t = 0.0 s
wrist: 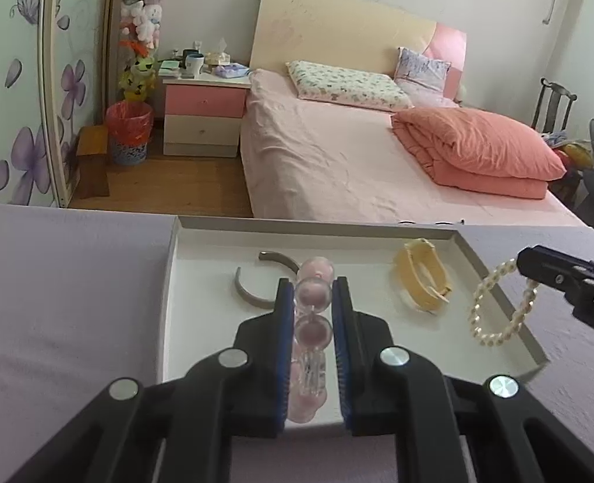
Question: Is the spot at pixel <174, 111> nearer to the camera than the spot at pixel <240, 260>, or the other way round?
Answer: spot at pixel <240, 260>

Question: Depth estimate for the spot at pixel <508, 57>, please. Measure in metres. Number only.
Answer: 2.3

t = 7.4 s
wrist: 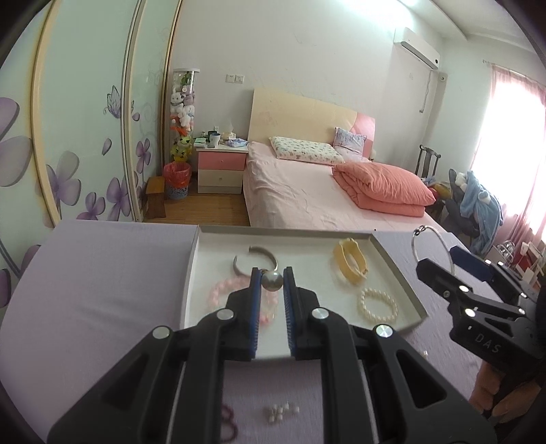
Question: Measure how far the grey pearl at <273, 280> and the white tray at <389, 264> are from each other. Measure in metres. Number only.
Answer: 0.3

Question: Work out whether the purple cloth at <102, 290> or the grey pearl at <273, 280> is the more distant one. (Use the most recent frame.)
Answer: purple cloth

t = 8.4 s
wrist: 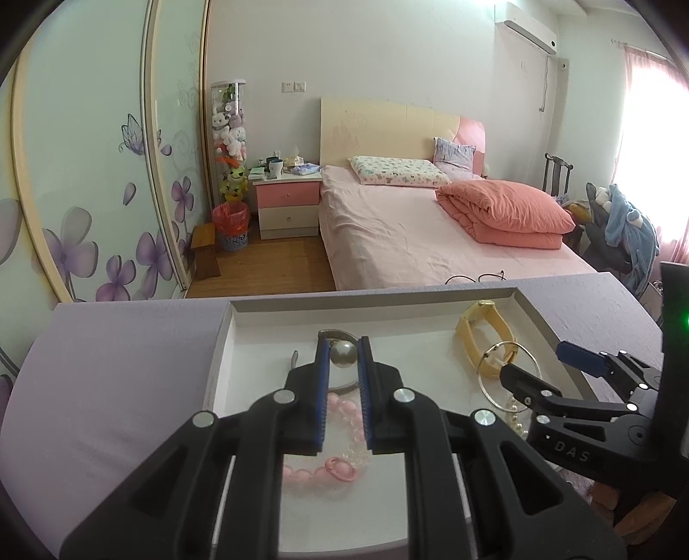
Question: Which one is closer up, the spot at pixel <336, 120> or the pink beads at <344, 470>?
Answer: pink beads at <344, 470>

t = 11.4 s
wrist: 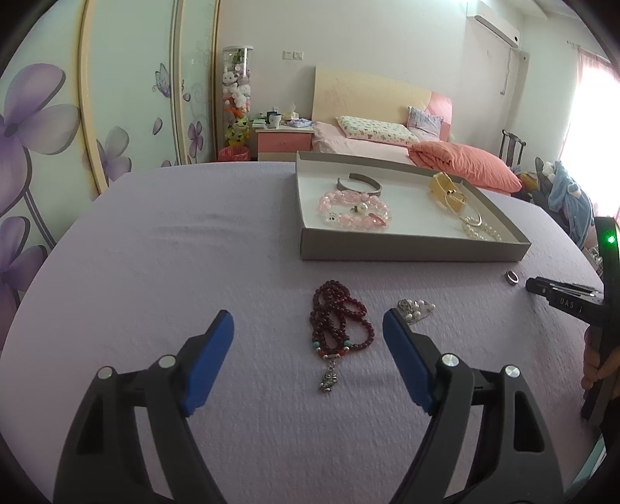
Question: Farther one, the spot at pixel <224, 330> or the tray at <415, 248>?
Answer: tray at <415, 248>

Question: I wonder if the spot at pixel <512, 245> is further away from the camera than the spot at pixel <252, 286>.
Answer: Yes

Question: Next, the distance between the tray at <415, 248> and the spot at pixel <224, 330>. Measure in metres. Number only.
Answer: 0.2

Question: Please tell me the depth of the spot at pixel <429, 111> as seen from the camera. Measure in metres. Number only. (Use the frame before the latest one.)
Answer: 1.8

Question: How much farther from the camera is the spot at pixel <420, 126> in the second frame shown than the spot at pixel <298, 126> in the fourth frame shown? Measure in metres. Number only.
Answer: 0.6

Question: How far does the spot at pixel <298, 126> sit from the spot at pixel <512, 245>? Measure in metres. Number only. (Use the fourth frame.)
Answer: 1.9

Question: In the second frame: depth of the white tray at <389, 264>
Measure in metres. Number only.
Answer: 0.3

